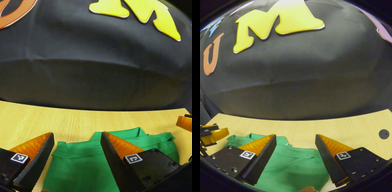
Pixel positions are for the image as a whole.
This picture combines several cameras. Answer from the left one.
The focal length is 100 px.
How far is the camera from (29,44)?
6.01 inches

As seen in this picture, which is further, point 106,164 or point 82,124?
point 82,124

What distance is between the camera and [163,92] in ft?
0.850

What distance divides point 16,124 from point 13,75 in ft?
0.496

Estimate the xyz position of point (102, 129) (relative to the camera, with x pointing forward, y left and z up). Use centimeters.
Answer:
(20.3, -1.5, -8.3)

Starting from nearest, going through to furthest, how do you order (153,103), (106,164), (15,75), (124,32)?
(106,164) < (124,32) < (15,75) < (153,103)

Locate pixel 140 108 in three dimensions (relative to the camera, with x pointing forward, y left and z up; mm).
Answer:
(290, -144, -42)

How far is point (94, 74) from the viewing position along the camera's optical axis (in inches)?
8.15

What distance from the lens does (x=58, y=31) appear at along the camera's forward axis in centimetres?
15.0

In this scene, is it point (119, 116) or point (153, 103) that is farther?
point (153, 103)

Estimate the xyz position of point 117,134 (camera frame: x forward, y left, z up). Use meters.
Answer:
(0.187, -0.049, -0.091)

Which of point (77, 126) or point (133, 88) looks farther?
point (133, 88)

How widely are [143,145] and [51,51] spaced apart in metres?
0.298

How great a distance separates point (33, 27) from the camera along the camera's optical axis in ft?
0.430

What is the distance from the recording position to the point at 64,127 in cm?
18.9

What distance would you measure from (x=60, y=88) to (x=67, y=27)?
0.164 meters

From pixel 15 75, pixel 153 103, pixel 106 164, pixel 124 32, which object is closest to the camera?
pixel 106 164

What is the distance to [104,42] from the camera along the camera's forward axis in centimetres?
17.1

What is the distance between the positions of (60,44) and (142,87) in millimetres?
227

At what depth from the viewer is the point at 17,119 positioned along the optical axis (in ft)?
0.560

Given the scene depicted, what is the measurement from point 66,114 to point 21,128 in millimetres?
115

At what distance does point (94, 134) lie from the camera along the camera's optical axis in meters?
0.187

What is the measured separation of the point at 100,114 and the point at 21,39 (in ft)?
0.951
